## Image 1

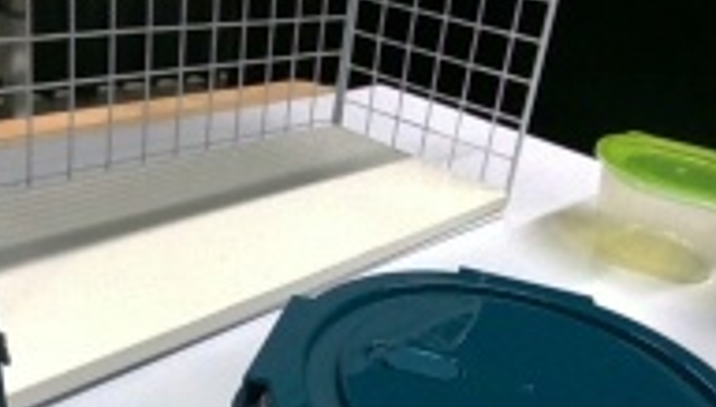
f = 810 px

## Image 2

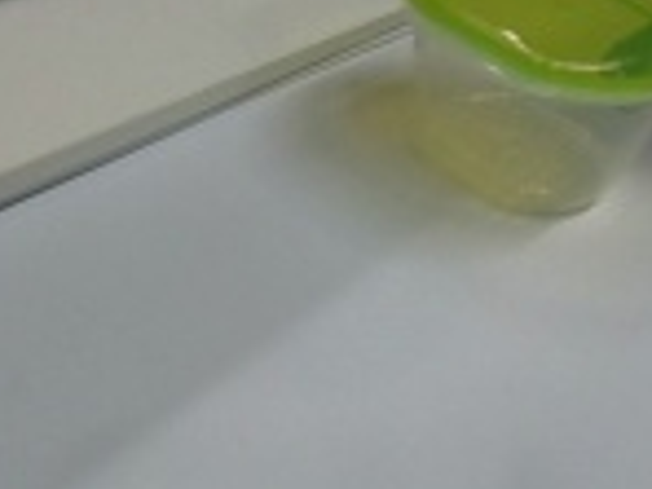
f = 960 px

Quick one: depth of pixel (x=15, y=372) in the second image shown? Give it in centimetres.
22.0
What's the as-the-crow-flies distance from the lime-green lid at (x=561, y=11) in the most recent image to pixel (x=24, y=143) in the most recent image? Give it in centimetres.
19.6
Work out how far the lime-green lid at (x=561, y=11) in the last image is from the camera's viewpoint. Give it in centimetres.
34.9
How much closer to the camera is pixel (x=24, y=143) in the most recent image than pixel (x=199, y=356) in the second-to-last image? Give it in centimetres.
7.0
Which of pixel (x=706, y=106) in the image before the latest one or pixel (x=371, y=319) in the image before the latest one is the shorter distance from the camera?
pixel (x=371, y=319) in the image before the latest one
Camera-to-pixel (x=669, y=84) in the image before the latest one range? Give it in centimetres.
132.4
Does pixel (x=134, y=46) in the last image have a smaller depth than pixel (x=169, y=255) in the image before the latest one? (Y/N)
Y
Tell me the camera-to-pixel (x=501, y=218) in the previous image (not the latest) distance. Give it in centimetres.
54.1
